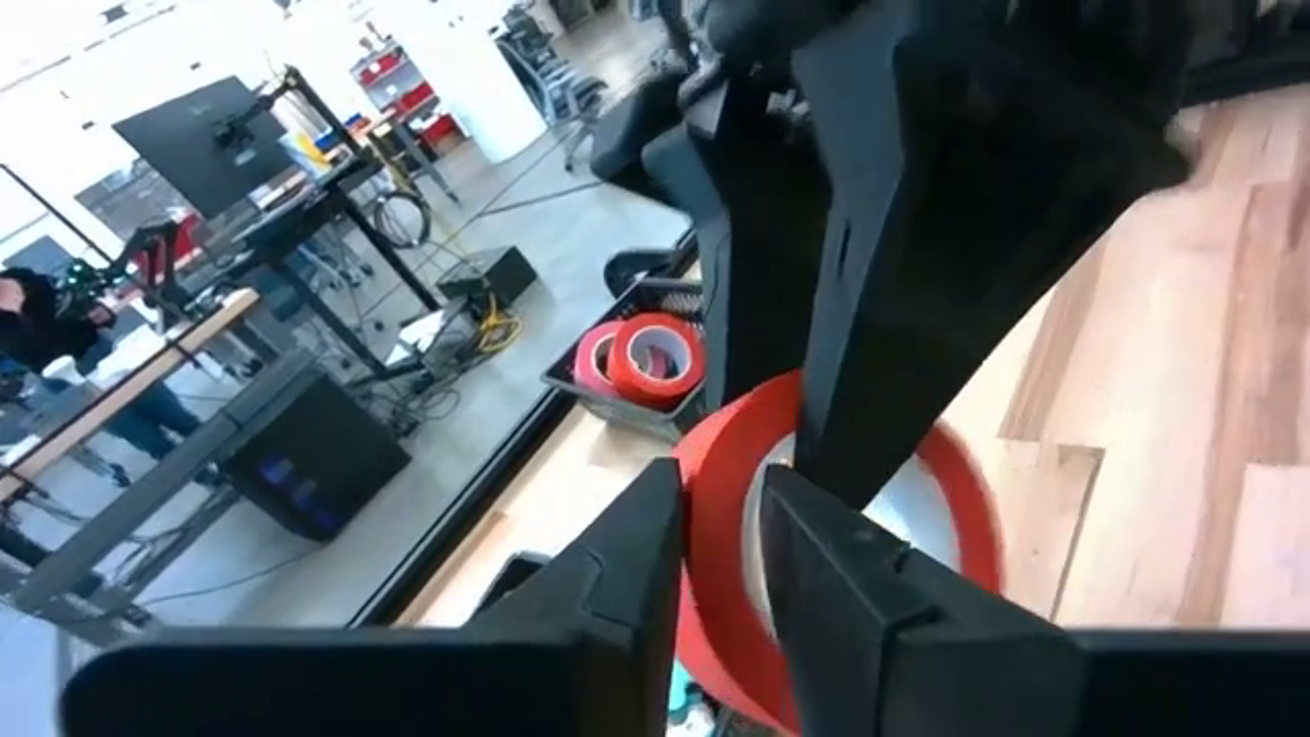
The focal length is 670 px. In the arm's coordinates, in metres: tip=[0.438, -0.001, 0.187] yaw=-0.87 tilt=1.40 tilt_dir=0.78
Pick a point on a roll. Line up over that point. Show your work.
Roll: at (729, 654)
Where the gripper would land: (722, 489)
Error right in the image ≈ -0.006 m
Error up in the image ≈ -0.020 m
Image right, in the arm's axes = (cos(yaw), sin(yaw)) = (cos(-0.87), sin(-0.87)) = (0.645, -0.764)
Image up, in the arm's axes = (-sin(yaw), cos(yaw)) = (0.764, 0.645)
Move = error right * image right + error up * image up = -0.006 * (0.645, -0.764) + (-0.020) * (0.764, 0.645) = (-0.019, -0.008) m
Target = tip + move = (0.438, -0.001) + (-0.019, -0.008) = (0.419, -0.009) m
Distance to move = sqrt((-0.019)^2 + (-0.008)^2) = 0.021 m
Lined up to begin with (within 0.02 m)? 0.021 >= 0.02, so no
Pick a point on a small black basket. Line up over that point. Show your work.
Small black basket: at (639, 420)
Where the gripper would land: (722, 489)
Error right in the image ≈ -0.090 m
Error up in the image ≈ 0.256 m
Image right, in the arm's axes = (cos(yaw), sin(yaw)) = (cos(-0.87), sin(-0.87)) = (0.645, -0.764)
Image up, in the arm's axes = (-sin(yaw), cos(yaw)) = (0.764, 0.645)
Move = error right * image right + error up * image up = -0.090 * (0.645, -0.764) + 0.256 * (0.764, 0.645) = (0.138, 0.234) m
Target = tip + move = (0.438, -0.001) + (0.138, 0.234) = (0.576, 0.233) m
Distance to move = sqrt(0.138^2 + 0.234^2) = 0.272 m
Lined up to begin with (within 0.02 m)? 0.272 >= 0.02, so no
